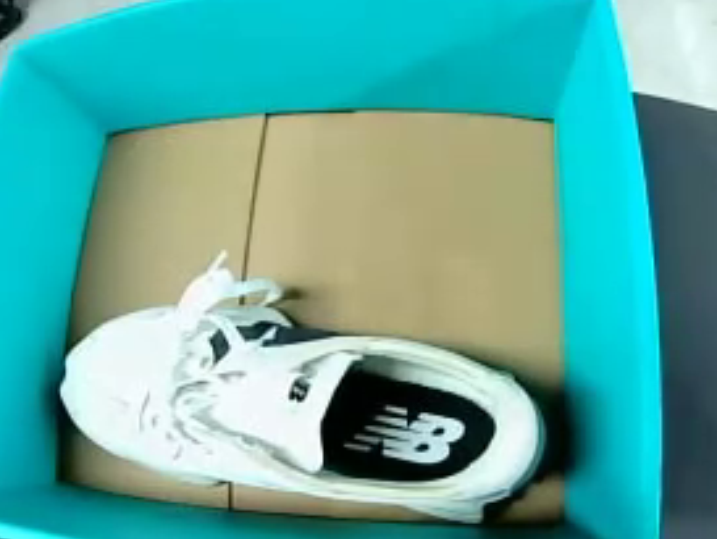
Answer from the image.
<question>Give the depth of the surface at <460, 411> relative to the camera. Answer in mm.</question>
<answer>281 mm</answer>
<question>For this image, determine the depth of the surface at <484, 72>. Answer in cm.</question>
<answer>34.1 cm</answer>
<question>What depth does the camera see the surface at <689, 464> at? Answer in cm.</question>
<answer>29.7 cm</answer>
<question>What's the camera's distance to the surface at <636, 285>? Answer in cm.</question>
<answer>20.8 cm</answer>
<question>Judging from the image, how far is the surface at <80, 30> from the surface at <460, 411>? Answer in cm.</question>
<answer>33.3 cm</answer>
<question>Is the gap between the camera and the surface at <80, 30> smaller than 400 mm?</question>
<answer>yep</answer>
